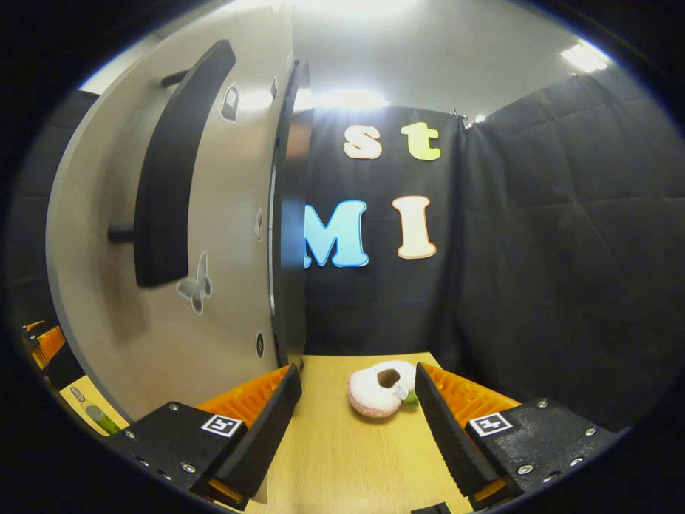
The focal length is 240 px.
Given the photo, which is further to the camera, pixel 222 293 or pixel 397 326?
pixel 397 326

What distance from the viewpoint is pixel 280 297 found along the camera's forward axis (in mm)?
374

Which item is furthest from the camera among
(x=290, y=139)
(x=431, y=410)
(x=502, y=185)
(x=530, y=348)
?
(x=502, y=185)

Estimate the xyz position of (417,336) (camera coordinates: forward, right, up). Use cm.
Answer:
(89.6, 30.8, -37.1)

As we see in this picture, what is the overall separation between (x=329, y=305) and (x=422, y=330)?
40.2 cm

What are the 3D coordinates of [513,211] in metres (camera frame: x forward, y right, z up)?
(0.727, 0.652, 0.203)

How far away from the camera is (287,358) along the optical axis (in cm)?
38.7

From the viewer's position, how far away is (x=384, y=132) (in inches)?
40.09

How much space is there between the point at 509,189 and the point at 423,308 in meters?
0.661

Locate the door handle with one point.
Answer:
[169, 168]

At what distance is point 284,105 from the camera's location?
343mm

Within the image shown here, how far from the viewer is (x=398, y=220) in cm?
94.3

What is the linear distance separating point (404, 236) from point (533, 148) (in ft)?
2.317

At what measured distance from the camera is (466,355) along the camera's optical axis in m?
0.836

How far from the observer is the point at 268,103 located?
27.9 centimetres

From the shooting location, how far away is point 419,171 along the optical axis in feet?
3.228

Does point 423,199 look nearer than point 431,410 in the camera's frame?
No

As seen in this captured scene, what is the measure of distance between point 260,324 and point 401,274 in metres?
0.700
